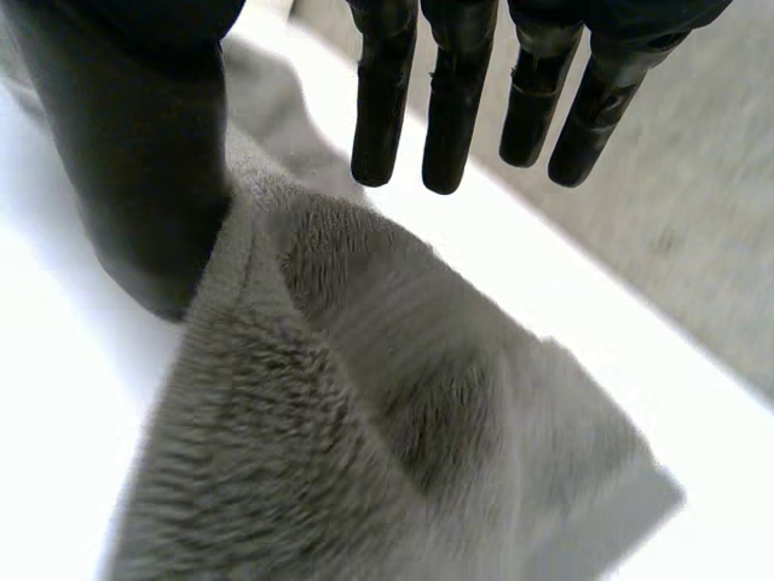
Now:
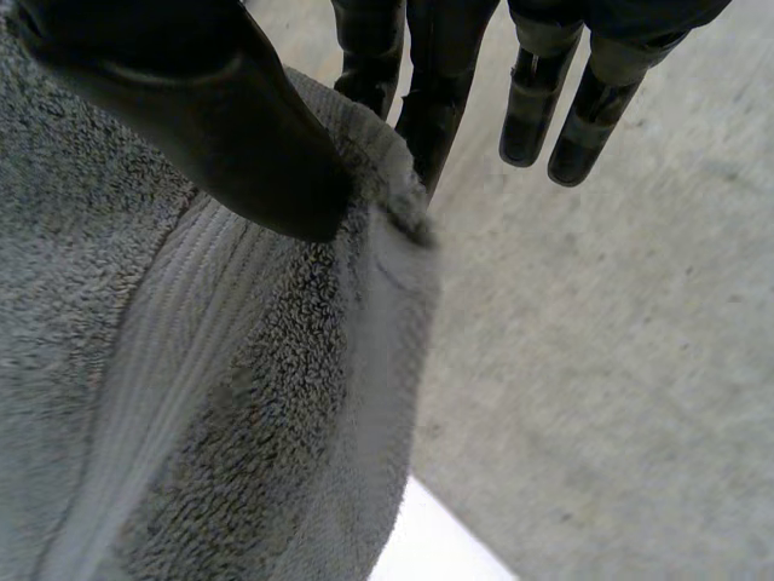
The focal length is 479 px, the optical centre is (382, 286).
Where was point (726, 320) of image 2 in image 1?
out of view
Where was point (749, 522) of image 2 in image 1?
out of view
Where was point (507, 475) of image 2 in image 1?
[772, 293]
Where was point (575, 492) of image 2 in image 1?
out of view
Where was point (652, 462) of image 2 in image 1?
out of view
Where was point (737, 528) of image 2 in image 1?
out of view
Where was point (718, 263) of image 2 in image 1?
out of view
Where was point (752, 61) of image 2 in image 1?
out of view
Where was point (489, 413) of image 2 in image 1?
[753, 219]
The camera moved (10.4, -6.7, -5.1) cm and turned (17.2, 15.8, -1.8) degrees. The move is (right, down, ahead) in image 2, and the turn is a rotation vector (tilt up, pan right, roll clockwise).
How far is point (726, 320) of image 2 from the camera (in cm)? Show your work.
In image 1: out of view, so can't triangulate
Depth: about 55.6 cm
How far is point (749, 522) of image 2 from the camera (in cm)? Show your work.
In image 1: out of view, so can't triangulate
Depth: about 52.8 cm
